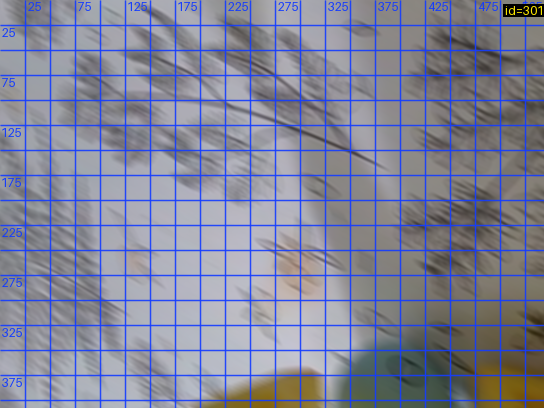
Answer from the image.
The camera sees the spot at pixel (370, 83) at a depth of 9.7 cm.
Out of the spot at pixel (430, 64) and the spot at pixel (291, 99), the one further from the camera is the spot at pixel (291, 99).
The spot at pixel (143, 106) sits 15.2 cm from the camera.
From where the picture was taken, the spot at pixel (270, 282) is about 12.9 cm away.
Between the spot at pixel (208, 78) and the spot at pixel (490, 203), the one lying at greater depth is the spot at pixel (208, 78).
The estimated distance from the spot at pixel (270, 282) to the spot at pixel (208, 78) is 3.9 cm.
